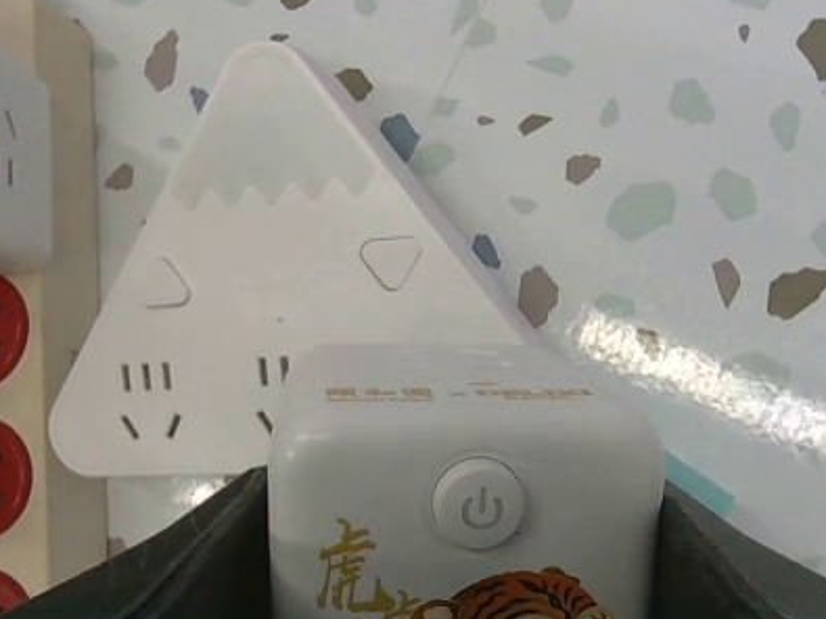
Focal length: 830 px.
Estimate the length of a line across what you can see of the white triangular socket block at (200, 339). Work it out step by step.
Physical span: about 13.0 cm
Edges: (57, 452), (410, 175)
Apparent span = sqrt((410 - 57)^2 + (452 - 175)^2) = 449 px
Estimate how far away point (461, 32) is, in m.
0.26
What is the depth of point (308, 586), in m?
0.11
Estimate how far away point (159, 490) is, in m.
0.26
